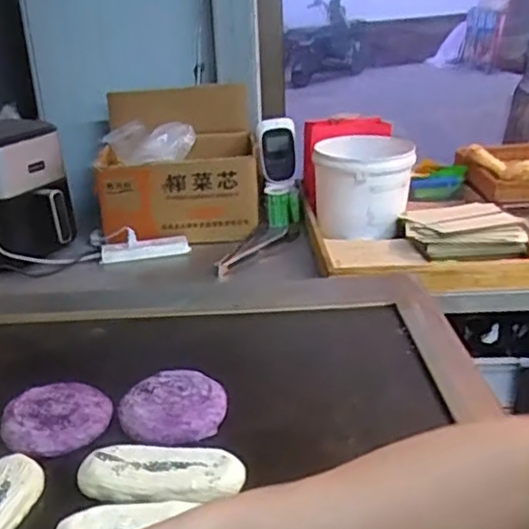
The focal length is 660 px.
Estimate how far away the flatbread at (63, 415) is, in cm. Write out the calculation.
Opposite edges: (0, 431), (113, 407)
Real span ≈ 12.7 cm
Apparent span = √((113 − 0)² + (431 − 407)²) = 116 px
Distance from the camera = focal length × real span ÷ apparent span = 660 × 12.7 ÷ 116 = 72.3 cm
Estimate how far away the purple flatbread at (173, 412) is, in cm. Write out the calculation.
Opposite edges: (117, 408), (227, 408)
Real span ≈ 12.2 cm
Apparent span = 227 − 117 = 110 px
Distance from the camera = focal length × real span ÷ apparent span = 660 × 12.2 ÷ 110 = 73.2 cm
